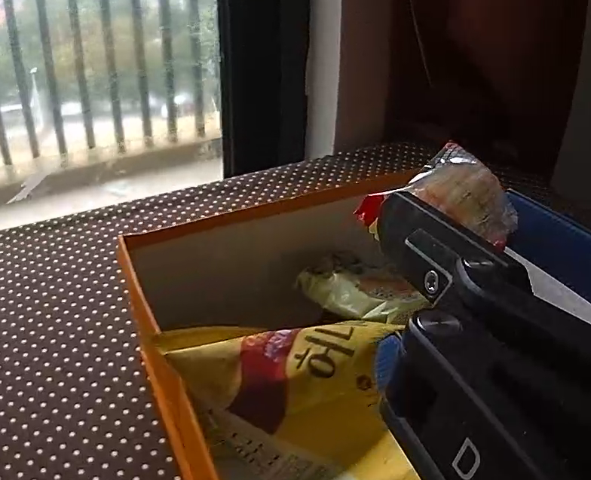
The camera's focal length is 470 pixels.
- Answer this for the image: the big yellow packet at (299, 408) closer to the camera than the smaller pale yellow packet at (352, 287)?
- Yes
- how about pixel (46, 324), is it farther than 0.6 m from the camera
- No
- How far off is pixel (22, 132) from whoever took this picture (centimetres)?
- I'd estimate 56.7 cm.
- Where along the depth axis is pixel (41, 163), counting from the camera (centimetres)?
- About 60.9 cm from the camera.
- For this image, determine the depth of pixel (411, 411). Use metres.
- That's 0.081 m.
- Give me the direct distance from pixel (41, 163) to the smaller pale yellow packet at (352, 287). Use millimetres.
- About 521 mm, straight-line.
